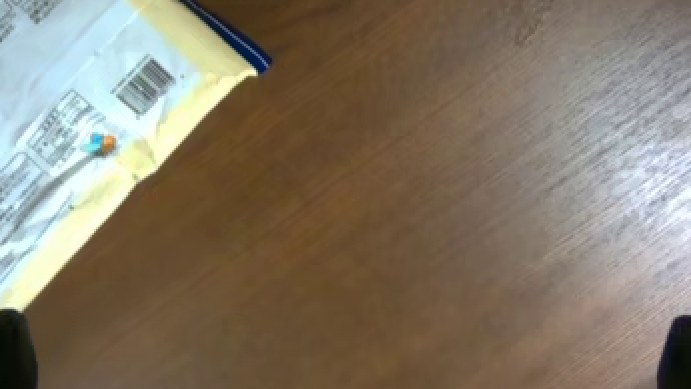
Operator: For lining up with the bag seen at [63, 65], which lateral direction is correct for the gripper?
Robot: left
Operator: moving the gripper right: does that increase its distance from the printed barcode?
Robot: yes
